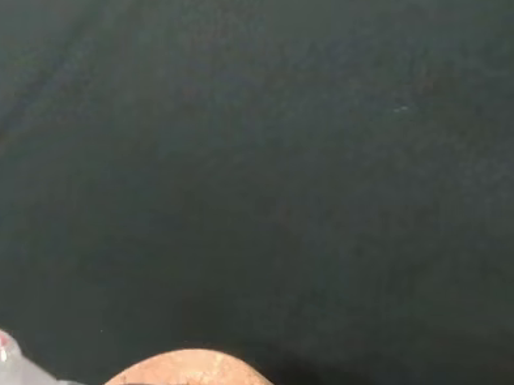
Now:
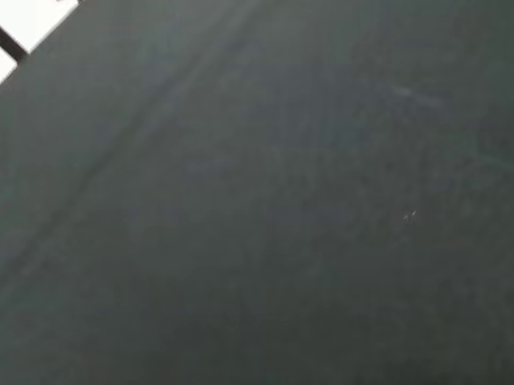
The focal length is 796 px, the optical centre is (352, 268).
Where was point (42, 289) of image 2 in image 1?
[38, 150]
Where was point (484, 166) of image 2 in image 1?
[472, 66]
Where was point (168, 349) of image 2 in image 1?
[178, 215]
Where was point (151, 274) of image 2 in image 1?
[152, 144]
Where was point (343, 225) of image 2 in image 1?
[340, 111]
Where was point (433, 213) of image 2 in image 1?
[425, 107]
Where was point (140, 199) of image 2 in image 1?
[131, 67]
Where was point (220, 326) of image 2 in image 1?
[227, 198]
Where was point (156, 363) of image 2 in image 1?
[168, 228]
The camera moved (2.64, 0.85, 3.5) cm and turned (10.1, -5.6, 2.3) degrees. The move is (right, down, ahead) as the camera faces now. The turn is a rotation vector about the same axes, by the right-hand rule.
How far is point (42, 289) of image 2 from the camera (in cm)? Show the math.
Same point in image 1: (38, 150)
Lens distortion: small
With the camera's turn undone = (38, 150) rotated by (-10.1, 5.6, -2.3) degrees = (126, 303)
Shift in x = 126 − 42 = 84 px
Pixels from centre = 126 − 352 = -226 px
Depth = (focal length × move right − pixels from centre × move ahead) ÷ shift = (796 × 2.64 − (-226) × 3.5) ÷ 84 = (2101.44 − (-791)) ÷ 84 = 2892.44 ÷ 84 = 34.4 cm
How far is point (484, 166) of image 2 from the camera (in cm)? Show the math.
Same point in image 1: (472, 66)
Lens distortion: small
With the camera's turn undone = (472, 66) rotated by (-10.1, 5.6, -2.3) degrees = (543, 202)
Shift in x = 543 − 484 = 59 px
Pixels from centre = 543 − 352 = 191 px
Depth = (focal length × move right − pixels from centre × move ahead) ÷ shift = (796 × 2.64 − 191 × 3.5) ÷ 59 = (2101.44 − 668.5) ÷ 59 = 1432.94 ÷ 59 = 24.3 cm
